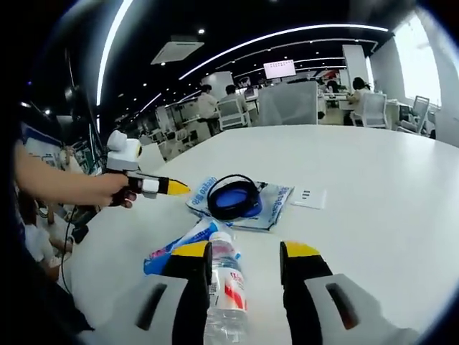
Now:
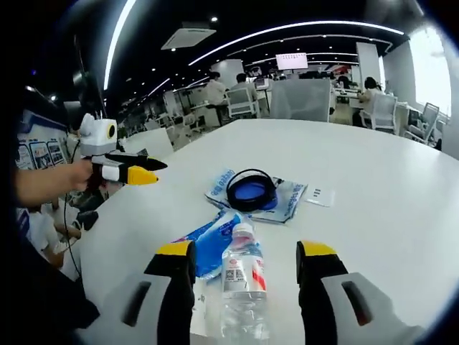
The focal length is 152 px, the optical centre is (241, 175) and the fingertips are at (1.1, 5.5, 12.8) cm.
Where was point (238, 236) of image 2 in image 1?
[216, 246]
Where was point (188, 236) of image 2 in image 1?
[167, 247]
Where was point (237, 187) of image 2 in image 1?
[219, 194]
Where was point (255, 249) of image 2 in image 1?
[231, 261]
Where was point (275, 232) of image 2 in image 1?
[258, 240]
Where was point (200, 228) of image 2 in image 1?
[178, 239]
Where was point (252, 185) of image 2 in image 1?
[234, 191]
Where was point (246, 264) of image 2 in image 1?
[220, 277]
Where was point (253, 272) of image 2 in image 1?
[226, 286]
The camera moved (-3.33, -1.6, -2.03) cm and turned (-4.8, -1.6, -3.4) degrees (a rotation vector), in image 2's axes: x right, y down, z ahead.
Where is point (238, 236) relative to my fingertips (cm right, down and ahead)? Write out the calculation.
Same point in image 1: (216, 246)
Lens distortion: too large to triangulate
Depth ~ 21.8 cm
Right of the camera ~ -0.4 cm
Down from the camera ~ 9.3 cm
From the fingertips = (right, down, depth) - fingertips = (-0.4, 9.3, 21.8) - (1.1, 5.5, 12.8) = (-1.5, 3.8, 9.0) cm
If I closed now, would that point be between the fingertips? no
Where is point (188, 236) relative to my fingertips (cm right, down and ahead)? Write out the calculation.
Same point in image 1: (167, 247)
Lens distortion: too large to triangulate
Depth ~ 26.3 cm
Right of the camera ~ -10.1 cm
Down from the camera ~ 11.8 cm
From the fingertips = (right, down, depth) - fingertips = (-10.1, 11.8, 26.3) - (1.1, 5.5, 12.8) = (-11.2, 6.3, 13.5) cm
If I closed now, would that point be between the fingertips? no
